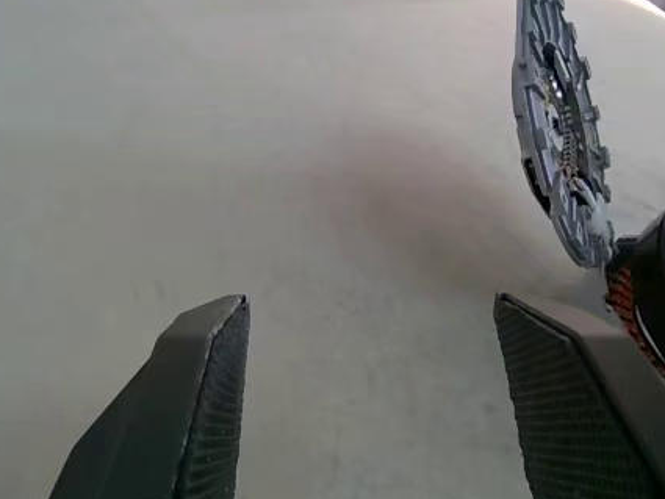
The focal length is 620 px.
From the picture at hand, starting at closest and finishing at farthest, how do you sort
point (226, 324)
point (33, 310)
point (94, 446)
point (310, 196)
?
point (94, 446)
point (226, 324)
point (33, 310)
point (310, 196)

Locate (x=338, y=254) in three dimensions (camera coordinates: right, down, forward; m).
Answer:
(0.002, 0.002, 0.205)

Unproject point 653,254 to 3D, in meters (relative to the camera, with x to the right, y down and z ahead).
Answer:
(0.101, 0.002, 0.196)

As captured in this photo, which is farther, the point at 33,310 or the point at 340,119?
the point at 340,119

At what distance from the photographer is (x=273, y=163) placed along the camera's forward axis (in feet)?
0.753

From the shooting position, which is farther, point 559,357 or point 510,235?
point 510,235

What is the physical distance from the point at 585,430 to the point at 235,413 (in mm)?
50

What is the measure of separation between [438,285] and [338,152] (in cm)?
7.2

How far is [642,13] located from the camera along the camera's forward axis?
57.6cm

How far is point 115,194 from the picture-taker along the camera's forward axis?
19.1cm

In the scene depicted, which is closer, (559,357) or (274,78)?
(559,357)

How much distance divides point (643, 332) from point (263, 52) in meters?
0.201

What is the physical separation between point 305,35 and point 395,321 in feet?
0.601

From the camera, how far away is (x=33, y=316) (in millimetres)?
151

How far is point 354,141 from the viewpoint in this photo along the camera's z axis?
10.18 inches

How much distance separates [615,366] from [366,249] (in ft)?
0.463

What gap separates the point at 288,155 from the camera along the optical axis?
0.773 feet

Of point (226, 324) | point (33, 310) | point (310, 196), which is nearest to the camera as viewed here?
point (226, 324)

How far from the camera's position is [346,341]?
0.182 m

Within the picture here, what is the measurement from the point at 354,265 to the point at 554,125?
7.7 cm

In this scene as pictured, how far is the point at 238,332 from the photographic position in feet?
0.327

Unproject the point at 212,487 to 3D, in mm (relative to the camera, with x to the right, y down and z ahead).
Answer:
(-14, 29, 73)

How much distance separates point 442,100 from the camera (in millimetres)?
312
